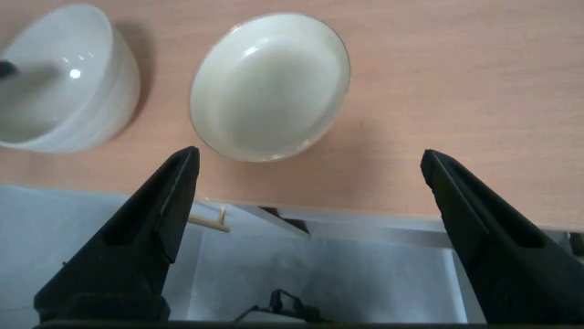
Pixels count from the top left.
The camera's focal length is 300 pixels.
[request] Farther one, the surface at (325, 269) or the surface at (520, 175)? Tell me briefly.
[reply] Probably the surface at (325, 269).
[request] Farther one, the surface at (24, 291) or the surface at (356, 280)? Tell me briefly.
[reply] Probably the surface at (356, 280).
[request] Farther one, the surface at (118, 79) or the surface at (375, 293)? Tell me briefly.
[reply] Probably the surface at (375, 293).
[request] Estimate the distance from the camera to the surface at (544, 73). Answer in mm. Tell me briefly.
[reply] About 216 mm.
